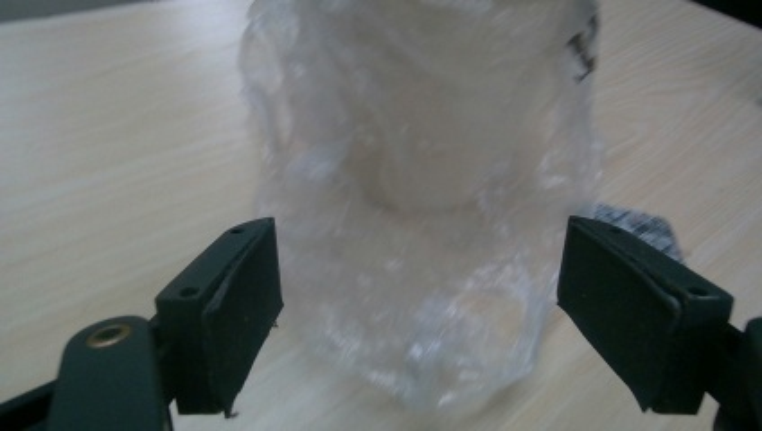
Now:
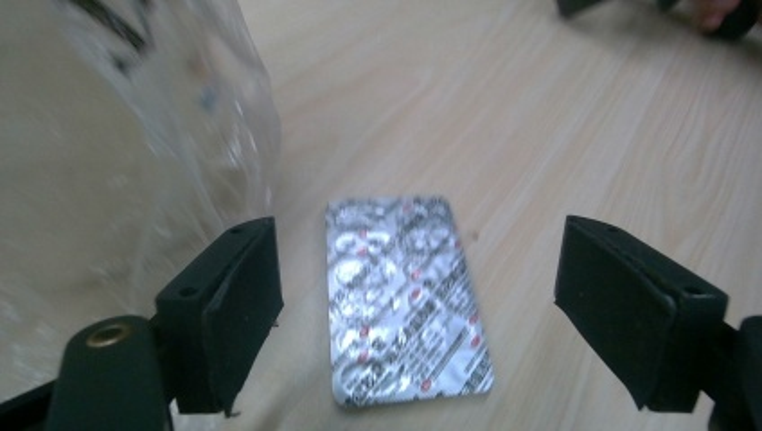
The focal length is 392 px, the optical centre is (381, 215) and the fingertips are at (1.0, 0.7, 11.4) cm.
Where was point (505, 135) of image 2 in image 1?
[714, 187]
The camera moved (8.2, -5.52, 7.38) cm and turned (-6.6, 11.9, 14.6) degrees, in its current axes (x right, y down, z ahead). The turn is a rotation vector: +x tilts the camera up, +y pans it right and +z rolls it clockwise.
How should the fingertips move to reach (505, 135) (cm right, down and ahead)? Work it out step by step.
Match in image 1: (714, 187)
Lens distortion: small
With the camera's turn undone = (714, 187) rotated by (6.6, -11.9, -14.6) degrees = (580, 83)
Parallax in x = 580 - 505 = 75 px
Pixels from centre = 580 - 381 = 199 px
Depth = (focal length × move right - pixels from centre × move ahead) / parallax = (392 × 8.2 - 199 × 7.38) / 75 = (3214.4 - 1468.62) / 75 = 1745.78 / 75 = 23.3 cm
Right of the camera = (x - centre x) × depth / focal length = (505 - 381) × 23.3 / 392 = 7.4 cm
Down from the camera = (y - centre y) × depth / focal length = (135 - 215) × 23.3 / 392 = -4.8 cm
From the fingertips = (right, down, depth) - fingertips = (7.4, -4.8, 23.3) - (1.0, 0.7, 11.4) = (6.4, -5.5, 11.9) cm
Would closing now pinch that exact spot? no
